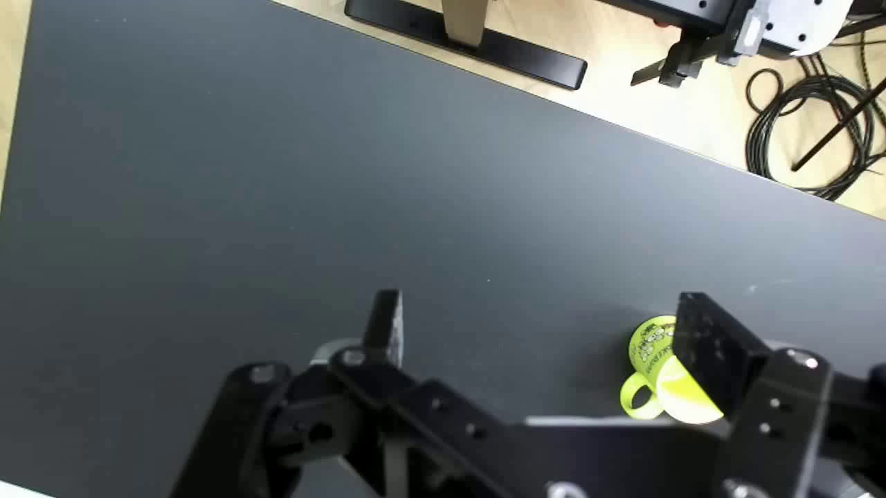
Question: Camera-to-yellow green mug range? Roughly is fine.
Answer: 543 millimeters

